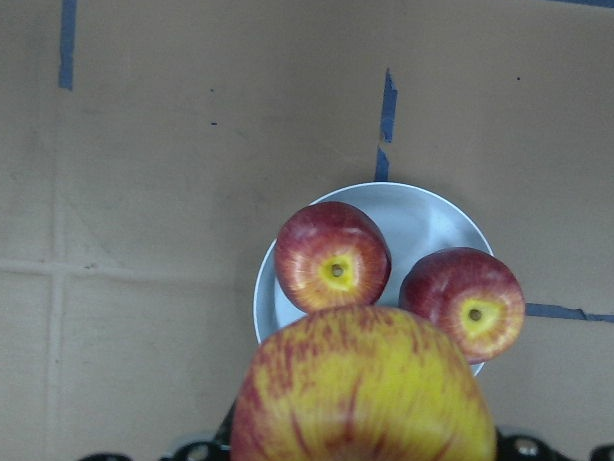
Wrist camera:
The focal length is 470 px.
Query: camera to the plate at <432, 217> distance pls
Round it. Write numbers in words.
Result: Thirty-four centimetres
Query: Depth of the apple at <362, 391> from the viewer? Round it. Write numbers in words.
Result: Ten centimetres
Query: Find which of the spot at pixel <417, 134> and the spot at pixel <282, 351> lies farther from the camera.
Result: The spot at pixel <417, 134>
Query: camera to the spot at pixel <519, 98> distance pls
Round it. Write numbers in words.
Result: Thirty-four centimetres
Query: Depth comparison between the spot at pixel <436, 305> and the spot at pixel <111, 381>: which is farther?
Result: The spot at pixel <111, 381>
